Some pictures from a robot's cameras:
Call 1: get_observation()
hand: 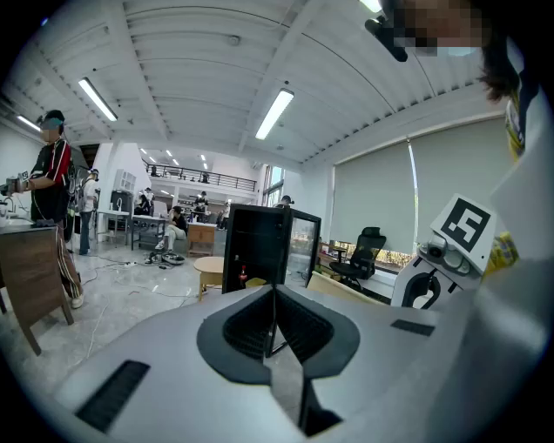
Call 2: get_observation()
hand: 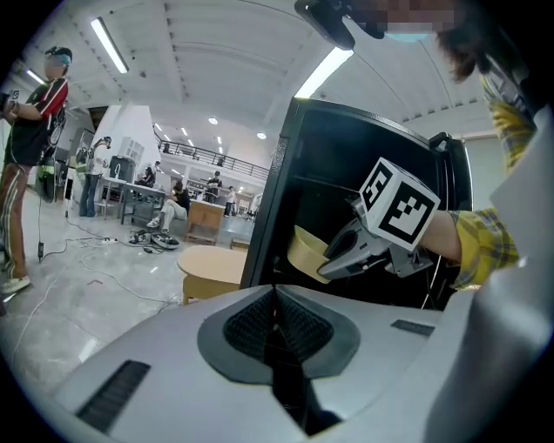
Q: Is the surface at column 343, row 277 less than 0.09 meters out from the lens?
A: no
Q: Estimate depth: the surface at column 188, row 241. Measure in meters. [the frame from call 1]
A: 2.64
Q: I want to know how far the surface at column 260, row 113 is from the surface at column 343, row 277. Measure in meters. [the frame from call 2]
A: 3.26
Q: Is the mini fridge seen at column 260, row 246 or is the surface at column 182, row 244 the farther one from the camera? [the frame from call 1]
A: surface at column 182, row 244
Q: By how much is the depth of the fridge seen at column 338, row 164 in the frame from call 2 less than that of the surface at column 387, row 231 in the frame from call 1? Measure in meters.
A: 1.46
